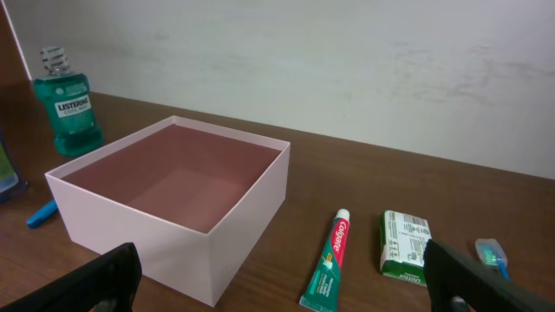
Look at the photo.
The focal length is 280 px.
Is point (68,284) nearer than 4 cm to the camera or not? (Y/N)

N

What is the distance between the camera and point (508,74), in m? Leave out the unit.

0.475

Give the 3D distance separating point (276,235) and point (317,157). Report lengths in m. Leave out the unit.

0.227

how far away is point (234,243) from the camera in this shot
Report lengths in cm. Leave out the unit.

27.0

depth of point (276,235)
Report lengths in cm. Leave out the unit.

35.0

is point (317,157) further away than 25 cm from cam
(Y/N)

Y

